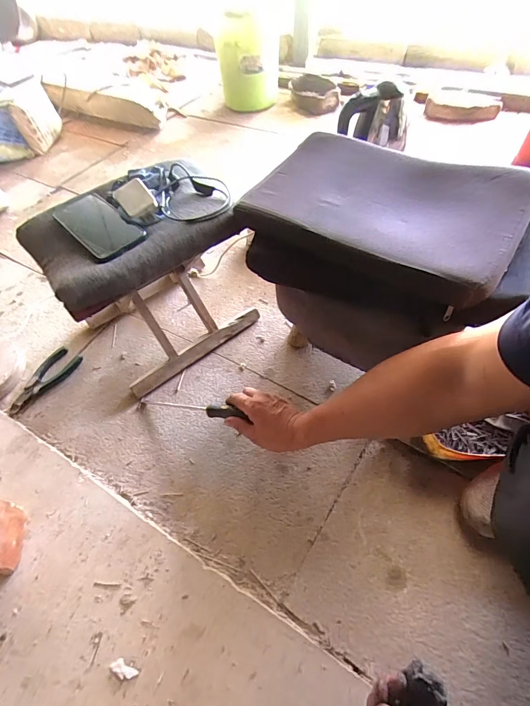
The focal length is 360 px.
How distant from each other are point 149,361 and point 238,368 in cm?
18.5

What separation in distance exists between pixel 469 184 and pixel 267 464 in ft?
1.637

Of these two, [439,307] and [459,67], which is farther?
[459,67]

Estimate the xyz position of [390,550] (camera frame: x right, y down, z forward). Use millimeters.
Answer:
(178, 280, 503)

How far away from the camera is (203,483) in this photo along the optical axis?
579mm

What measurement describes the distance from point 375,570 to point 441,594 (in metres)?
0.085

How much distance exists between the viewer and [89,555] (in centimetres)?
52.0

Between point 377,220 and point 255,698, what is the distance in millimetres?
600

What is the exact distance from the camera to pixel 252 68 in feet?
3.838

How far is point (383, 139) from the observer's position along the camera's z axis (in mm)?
971

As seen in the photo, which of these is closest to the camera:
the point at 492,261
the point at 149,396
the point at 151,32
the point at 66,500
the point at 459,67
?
the point at 492,261

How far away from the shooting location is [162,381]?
0.687m

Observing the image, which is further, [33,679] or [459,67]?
[459,67]

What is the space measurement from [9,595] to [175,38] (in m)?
2.535

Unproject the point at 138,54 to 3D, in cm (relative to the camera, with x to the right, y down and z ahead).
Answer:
(-58.0, -137.3, 163.6)

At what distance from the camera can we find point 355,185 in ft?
1.634

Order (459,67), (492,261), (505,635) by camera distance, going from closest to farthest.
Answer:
1. (492,261)
2. (505,635)
3. (459,67)

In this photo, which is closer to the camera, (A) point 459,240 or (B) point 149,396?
(A) point 459,240

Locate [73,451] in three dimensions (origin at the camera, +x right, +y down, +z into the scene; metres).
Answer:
(-0.334, 0.172, 0.624)

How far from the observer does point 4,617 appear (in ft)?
1.581

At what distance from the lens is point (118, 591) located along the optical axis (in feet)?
1.607

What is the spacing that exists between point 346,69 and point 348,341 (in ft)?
3.895

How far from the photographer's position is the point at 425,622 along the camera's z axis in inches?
17.81
